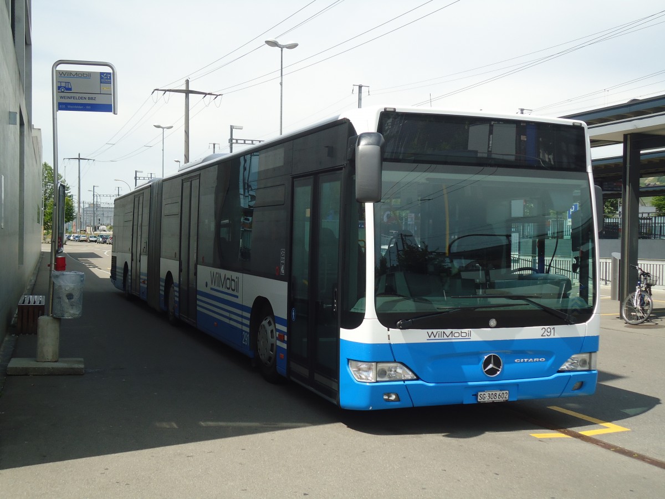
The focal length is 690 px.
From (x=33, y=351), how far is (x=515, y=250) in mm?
7862

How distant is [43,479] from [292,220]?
372cm

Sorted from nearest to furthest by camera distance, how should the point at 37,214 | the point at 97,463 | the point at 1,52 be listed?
1. the point at 97,463
2. the point at 1,52
3. the point at 37,214

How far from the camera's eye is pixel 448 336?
618cm

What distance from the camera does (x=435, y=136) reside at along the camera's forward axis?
634 cm

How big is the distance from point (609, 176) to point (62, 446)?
67.1 feet

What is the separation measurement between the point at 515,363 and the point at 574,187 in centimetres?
180

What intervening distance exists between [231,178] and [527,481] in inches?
255

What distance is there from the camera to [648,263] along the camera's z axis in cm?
2317

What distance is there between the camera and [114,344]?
11.6m

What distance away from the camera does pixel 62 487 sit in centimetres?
491

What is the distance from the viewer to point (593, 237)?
6.75 meters

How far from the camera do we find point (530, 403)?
7812 millimetres

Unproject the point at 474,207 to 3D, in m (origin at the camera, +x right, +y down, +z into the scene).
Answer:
(1.29, -0.38, 6.32)

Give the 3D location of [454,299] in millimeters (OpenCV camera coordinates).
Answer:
(1086, 448, 6203)

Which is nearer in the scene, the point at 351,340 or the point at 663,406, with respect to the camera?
the point at 351,340

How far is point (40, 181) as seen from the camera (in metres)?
38.8

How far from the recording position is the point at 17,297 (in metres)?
16.5

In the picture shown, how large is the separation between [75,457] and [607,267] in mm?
22384

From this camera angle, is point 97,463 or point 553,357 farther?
point 553,357

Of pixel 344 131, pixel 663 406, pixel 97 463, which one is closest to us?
pixel 97 463

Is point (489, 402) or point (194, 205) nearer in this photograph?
point (489, 402)

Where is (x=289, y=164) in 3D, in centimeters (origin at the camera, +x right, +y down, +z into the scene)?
(-49, -97, 789)
